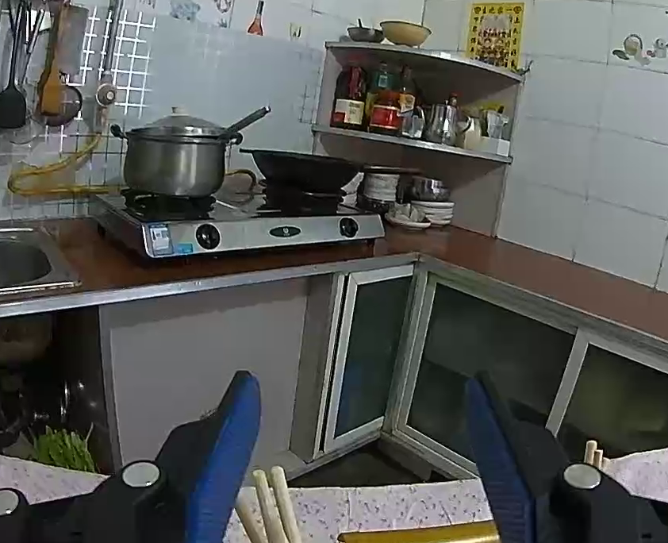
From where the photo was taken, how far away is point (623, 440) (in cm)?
108.0

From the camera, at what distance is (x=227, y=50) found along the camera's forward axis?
4.783 ft

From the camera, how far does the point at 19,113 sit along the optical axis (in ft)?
3.140

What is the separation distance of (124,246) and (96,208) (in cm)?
27.7

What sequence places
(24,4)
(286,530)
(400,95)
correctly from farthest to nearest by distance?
(400,95) → (24,4) → (286,530)

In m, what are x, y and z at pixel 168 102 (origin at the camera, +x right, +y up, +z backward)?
(-0.509, 0.512, -1.376)

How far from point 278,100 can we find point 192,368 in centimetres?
101.8

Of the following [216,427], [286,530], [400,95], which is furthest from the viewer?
[400,95]

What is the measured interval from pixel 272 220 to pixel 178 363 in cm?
39.8

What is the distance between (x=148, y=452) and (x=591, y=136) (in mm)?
1728

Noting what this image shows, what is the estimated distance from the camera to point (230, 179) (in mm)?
1519

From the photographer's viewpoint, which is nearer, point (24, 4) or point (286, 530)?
point (286, 530)

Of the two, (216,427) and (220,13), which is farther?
(220,13)

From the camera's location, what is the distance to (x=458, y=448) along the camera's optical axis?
4.813 ft

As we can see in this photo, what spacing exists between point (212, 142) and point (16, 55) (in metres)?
0.574

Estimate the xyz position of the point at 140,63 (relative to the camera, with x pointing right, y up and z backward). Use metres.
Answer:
(-0.571, 0.600, -1.259)

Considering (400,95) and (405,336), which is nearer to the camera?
(405,336)

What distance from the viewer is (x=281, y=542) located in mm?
175

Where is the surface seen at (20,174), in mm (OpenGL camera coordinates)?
(-824, 247, -1076)

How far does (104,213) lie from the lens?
3.701 ft

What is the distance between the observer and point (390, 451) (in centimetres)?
162.0

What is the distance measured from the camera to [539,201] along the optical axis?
1.753m

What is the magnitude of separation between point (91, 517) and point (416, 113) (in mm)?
1831
